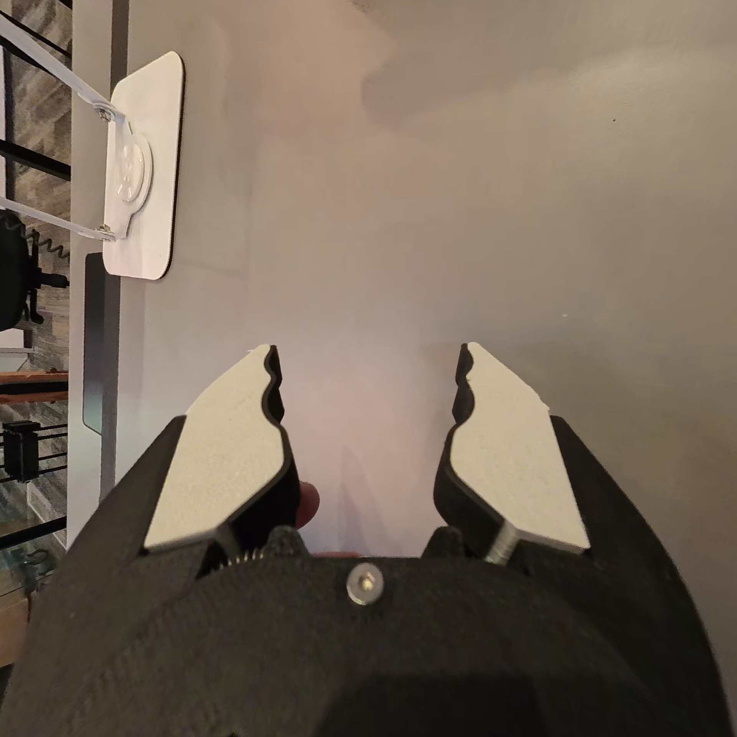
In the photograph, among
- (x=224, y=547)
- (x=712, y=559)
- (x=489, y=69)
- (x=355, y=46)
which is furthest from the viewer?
(x=355, y=46)

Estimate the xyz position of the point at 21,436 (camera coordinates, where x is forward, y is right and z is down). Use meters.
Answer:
(1.667, -1.869, 0.367)

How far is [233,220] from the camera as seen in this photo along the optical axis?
0.277m

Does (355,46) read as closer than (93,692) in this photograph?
No

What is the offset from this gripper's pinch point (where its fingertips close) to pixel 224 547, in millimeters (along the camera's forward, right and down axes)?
(-82, -29, 46)

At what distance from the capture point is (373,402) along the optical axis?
0.207 meters

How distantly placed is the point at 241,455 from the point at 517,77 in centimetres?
21.6

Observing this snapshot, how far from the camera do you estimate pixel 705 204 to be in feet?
0.406

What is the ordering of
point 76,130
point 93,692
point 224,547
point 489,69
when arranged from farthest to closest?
point 76,130 → point 489,69 → point 224,547 → point 93,692

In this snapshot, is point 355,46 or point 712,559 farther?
point 355,46

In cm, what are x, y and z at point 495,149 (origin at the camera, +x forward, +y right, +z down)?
(16.3, 6.7, -11.6)

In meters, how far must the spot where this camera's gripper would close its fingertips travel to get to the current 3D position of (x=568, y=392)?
0.099

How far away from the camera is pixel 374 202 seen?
0.202 m

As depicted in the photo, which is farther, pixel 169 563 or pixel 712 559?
pixel 712 559

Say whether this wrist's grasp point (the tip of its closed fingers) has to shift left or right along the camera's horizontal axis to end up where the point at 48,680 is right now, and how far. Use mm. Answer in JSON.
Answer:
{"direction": "left", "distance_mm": 44}

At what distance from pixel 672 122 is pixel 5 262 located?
2.041 meters

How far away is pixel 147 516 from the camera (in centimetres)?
6.2

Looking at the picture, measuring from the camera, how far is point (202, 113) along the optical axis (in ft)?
0.971

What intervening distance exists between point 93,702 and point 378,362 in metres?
0.177

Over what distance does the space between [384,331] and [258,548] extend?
0.151 m

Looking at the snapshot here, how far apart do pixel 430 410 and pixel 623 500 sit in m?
0.122

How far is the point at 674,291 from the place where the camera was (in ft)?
0.424

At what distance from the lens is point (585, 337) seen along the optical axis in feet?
0.477

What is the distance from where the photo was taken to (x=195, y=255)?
0.309 m

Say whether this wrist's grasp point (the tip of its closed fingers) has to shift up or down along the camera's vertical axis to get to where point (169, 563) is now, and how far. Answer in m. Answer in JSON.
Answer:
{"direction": "down", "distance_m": 0.045}

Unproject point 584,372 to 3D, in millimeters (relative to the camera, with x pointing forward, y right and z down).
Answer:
(146, 102, 2)

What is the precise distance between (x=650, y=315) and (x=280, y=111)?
0.284m
